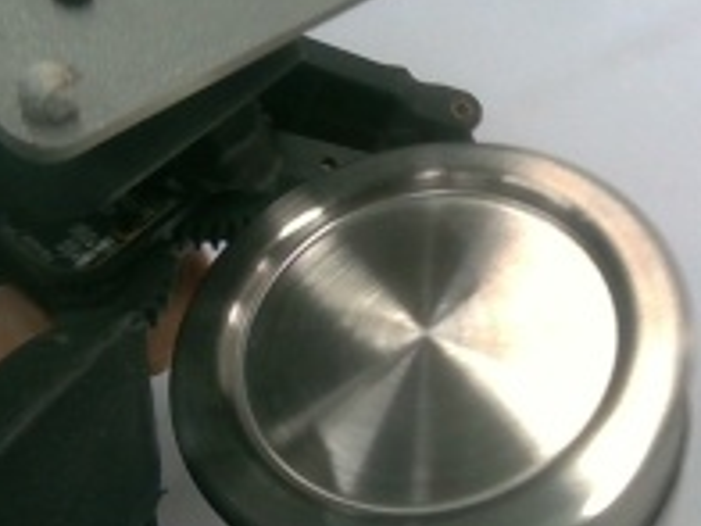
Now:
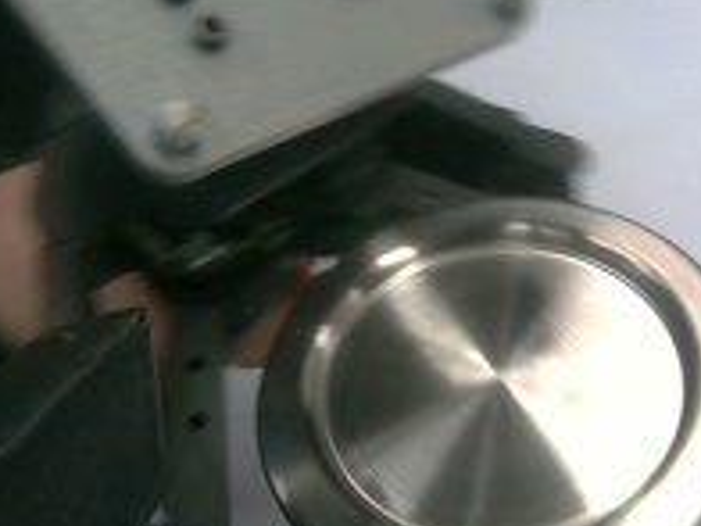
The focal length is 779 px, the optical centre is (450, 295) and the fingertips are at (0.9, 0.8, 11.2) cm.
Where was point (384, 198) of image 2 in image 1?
[277, 170]
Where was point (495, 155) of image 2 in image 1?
[389, 116]
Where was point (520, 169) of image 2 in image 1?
[417, 129]
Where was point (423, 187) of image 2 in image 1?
[318, 155]
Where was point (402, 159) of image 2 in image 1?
[289, 128]
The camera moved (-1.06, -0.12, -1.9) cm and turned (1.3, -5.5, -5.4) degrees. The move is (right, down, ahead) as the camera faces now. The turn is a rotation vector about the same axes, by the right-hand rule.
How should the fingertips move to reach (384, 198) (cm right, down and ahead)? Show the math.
In image 1: (277, 170)
Lens distortion: small
Without the rotation = (277, 170) rotated by (-1.3, 5.5, 5.4) degrees = (366, 178)
Shift in y = 178 - 198 = -20 px
Pixels from centre = 178 - 295 = -117 px
Depth = (focal length * move down - pixels from centre * move ahead) / shift = (779 * (-0.12) - (-117) * (-1.9)) / (-20) = (-93.48 - 222.3) / (-20) = -315.78 / (-20) = 15.8 cm
Right of the camera = (x - centre x) * depth / focal length = (384 - 450) * 15.8 / 779 = -1.3 cm
Down from the camera = (y - centre y) * depth / focal length = (198 - 295) * 15.8 / 779 = -2.0 cm
From the fingertips = (right, down, depth) - fingertips = (-1.3, -2.0, 15.8) - (0.9, 0.8, 11.2) = (-2.2, -2.8, 4.6) cm
Between the fingers? no
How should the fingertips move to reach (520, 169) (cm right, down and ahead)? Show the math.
In image 1: (417, 129)
Lens distortion: small
Without the rotation = (417, 129) rotated by (-1.3, 5.5, 5.4) degrees = (507, 148)
Shift in y = 148 - 169 = -21 px
Pixels from centre = 148 - 295 = -147 px
Depth = (focal length * move down - pixels from centre * move ahead) / shift = (779 * (-0.12) - (-147) * (-1.9)) / (-21) = (-93.48 - 279.3) / (-21) = -372.78 / (-21) = 17.8 cm
Right of the camera = (x - centre x) * depth / focal length = (520 - 450) * 17.8 / 779 = 1.6 cm
Down from the camera = (y - centre y) * depth / focal length = (169 - 295) * 17.8 / 779 = -2.9 cm
From the fingertips = (right, down, depth) - fingertips = (1.6, -2.9, 17.8) - (0.9, 0.8, 11.2) = (0.7, -3.7, 6.6) cm
Between the fingers? no
